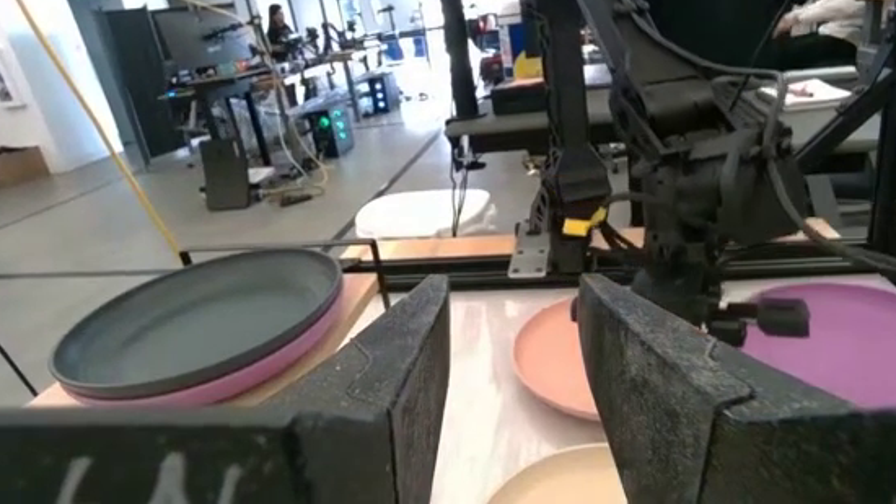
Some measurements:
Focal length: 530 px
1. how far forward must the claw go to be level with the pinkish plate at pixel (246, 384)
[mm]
About 172 mm along the axis.
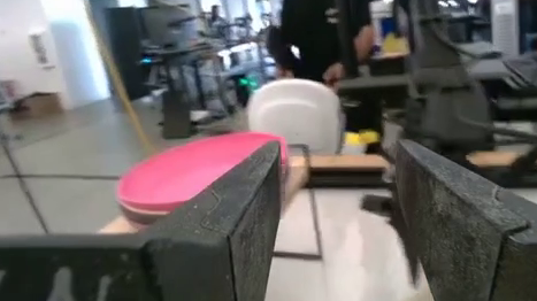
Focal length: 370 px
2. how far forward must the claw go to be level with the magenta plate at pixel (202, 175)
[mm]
About 309 mm along the axis.
